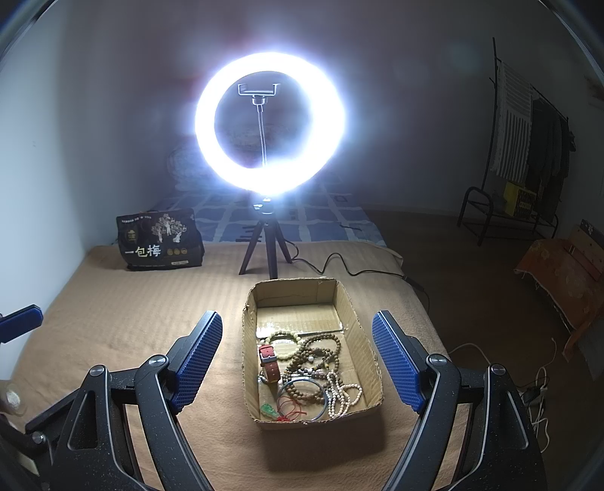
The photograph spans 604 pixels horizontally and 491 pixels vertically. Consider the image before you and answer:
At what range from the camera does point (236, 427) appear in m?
0.25

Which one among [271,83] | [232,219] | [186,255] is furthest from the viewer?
[232,219]

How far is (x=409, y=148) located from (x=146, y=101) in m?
1.76

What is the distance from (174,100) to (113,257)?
3.430ft

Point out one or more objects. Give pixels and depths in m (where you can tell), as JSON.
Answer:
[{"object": "small green pendant", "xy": [268, 410], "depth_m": 0.265}, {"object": "pale bead string", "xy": [342, 393]}, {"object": "thin bangle", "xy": [302, 400]}, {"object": "lit ring light", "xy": [270, 123]}, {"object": "red watch strap", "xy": [270, 363], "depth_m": 0.287}, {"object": "black snack bag", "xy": [159, 240], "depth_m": 0.519}]

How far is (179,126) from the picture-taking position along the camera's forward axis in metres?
1.16

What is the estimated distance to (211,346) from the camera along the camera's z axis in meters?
0.10

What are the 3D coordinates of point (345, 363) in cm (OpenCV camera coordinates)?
(7.9, 18.3, 34.0)

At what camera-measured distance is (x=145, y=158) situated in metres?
0.88

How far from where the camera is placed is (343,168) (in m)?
1.65

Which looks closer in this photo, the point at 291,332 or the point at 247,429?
the point at 247,429

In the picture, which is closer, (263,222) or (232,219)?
(263,222)

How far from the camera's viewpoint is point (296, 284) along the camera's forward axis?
439mm

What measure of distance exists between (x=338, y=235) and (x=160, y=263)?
54.0cm

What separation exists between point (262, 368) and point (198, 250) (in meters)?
0.35

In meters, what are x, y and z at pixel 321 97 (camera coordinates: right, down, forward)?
(0.040, -0.248, 0.316)

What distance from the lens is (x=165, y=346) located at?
0.35 m

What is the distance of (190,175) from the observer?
1.09m
